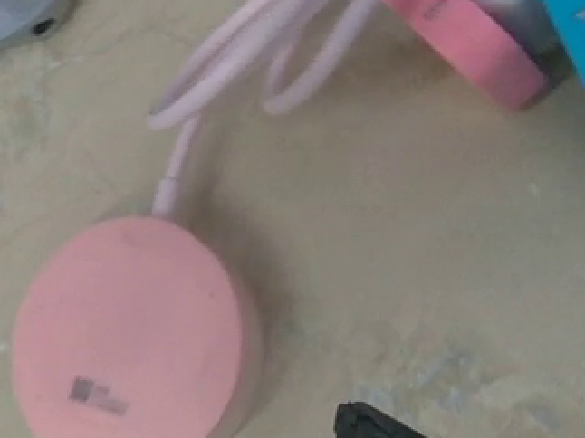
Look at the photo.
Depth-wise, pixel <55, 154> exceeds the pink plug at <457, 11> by 12 centimeters.
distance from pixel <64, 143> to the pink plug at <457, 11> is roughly 19 centimeters
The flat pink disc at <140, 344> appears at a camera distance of 29 centimeters.
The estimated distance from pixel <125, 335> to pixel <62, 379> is 3 centimeters.
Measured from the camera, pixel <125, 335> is 29 centimeters away.
